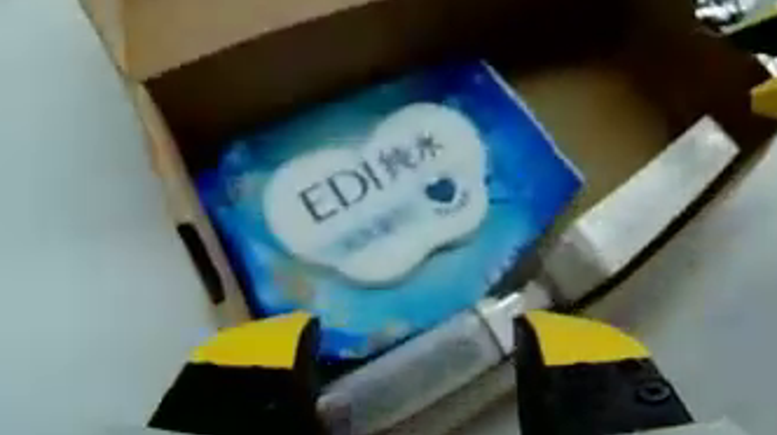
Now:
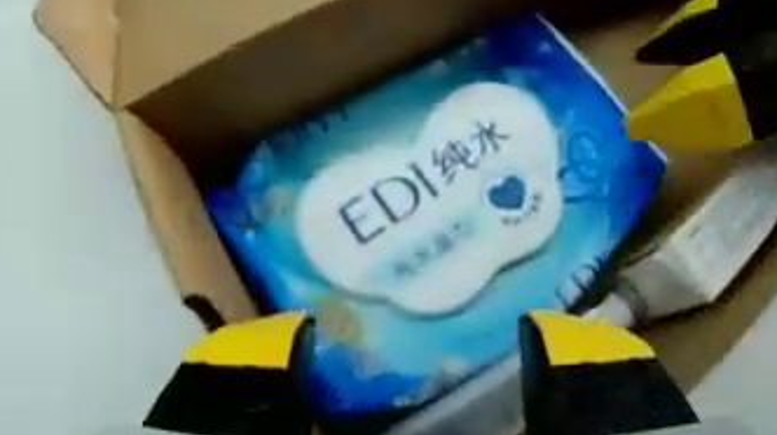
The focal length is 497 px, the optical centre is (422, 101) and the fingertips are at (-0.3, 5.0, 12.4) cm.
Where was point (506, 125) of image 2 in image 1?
[442, 137]
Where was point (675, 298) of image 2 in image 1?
[583, 277]
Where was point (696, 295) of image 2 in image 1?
[600, 272]
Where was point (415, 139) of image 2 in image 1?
[366, 143]
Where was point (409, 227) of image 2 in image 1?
[358, 211]
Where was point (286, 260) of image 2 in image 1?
[254, 233]
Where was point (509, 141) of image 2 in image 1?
[443, 150]
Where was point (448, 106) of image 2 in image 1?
[394, 119]
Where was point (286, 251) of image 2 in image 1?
[254, 225]
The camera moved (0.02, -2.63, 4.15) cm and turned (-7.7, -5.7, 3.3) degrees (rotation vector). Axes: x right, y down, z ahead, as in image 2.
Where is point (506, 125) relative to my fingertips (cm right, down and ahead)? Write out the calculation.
Match in image 1: (442, 137)
Lens distortion: small
With the camera's turn undone = (442, 137) rotated by (7.7, 5.7, -3.3) degrees = (492, 67)
Parallax in y = 67 − 125 = -58 px
Pixels from centre = 67 − 101 = -34 px
Depth = (focal length × move down − pixels from centre × move ahead) ÷ parallax = (497 × (-2.63) − (-34) × 4.15) ÷ (-58) = (-1307.11 − (-141.1)) ÷ (-58) = -1166.01 ÷ (-58) = 20.1 cm
Right of the camera = (x − centre x) × depth ÷ focal length = (506 − 422) × 20.1 ÷ 497 = 3.4 cm
Down from the camera = (y − centre y) × depth ÷ focal length = (125 − 101) × 20.1 ÷ 497 = 1.0 cm
From the fingertips = (right, down, depth) − fingertips = (3.4, 1.0, 20.1) − (-0.3, 5.0, 12.4) = (3.7, -4.0, 7.7) cm
Between the fingers? no
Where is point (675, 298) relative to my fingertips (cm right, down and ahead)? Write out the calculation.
Match in image 1: (583, 277)
Lens distortion: too large to triangulate
Depth ≈ 15.1 cm
Right of the camera ≈ 9.1 cm
Down from the camera ≈ 7.1 cm
From the fingertips = (right, down, depth) − fingertips = (9.1, 7.1, 15.1) − (-0.3, 5.0, 12.4) = (9.4, 2.1, 2.7) cm
Between the fingers? no
